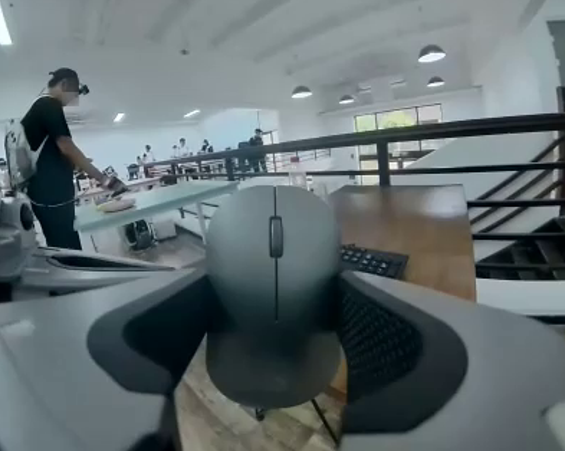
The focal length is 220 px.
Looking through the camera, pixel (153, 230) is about 2.48 metres away.
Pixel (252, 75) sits 4.70 metres from the camera.
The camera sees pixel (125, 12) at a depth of 1.83 metres.
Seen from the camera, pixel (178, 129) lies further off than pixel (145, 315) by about 5.15 metres.
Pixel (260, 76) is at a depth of 4.86 metres.
